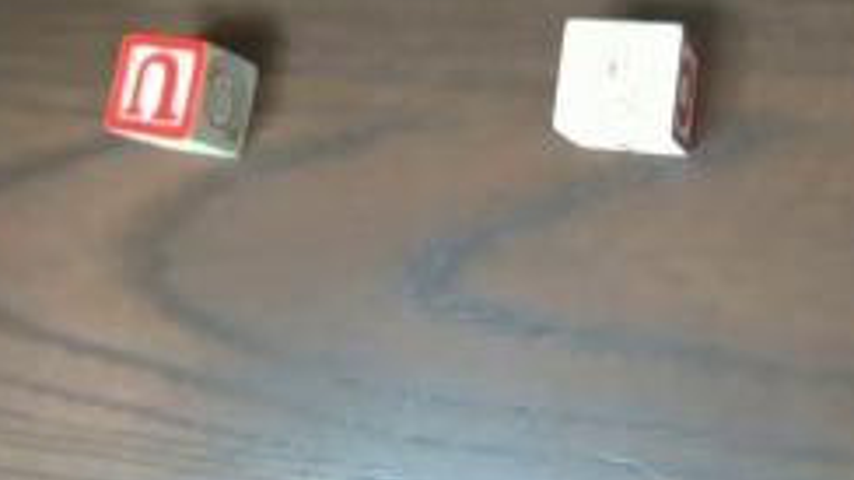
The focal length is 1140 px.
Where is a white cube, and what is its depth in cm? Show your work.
Location: (624, 99)
Edge pixels: (556, 81), (696, 91)
Apparent size = √((696 − 556)² + (91 − 81)²) = 140 px
True size ≈ 3.5 cm
Depth = focal length × true size ÷ apparent size = 1140 × 3.5 ÷ 140 = 28.5 cm
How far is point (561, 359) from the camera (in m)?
0.307
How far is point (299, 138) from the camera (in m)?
0.347
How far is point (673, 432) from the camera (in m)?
0.293
